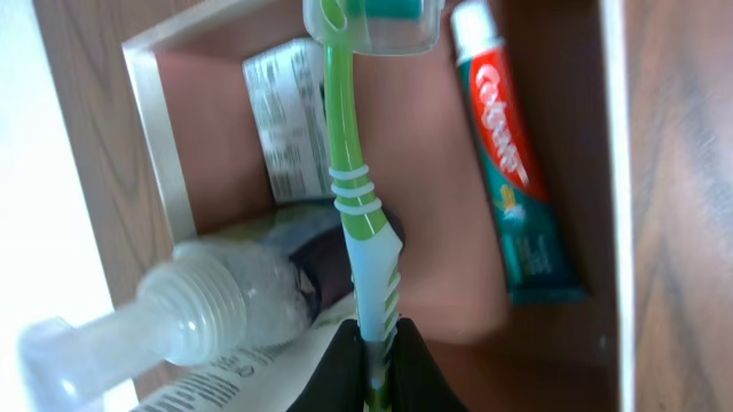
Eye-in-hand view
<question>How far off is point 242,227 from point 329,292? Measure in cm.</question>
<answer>5.9</answer>
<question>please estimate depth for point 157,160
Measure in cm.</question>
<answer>18.3</answer>
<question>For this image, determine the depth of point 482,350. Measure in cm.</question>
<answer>21.6</answer>
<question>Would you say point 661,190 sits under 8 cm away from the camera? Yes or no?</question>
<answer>No</answer>
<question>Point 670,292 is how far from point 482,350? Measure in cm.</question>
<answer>9.7</answer>
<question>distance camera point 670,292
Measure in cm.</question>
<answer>16.5</answer>
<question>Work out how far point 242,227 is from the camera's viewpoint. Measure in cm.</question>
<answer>18.6</answer>
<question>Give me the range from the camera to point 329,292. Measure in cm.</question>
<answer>16.2</answer>
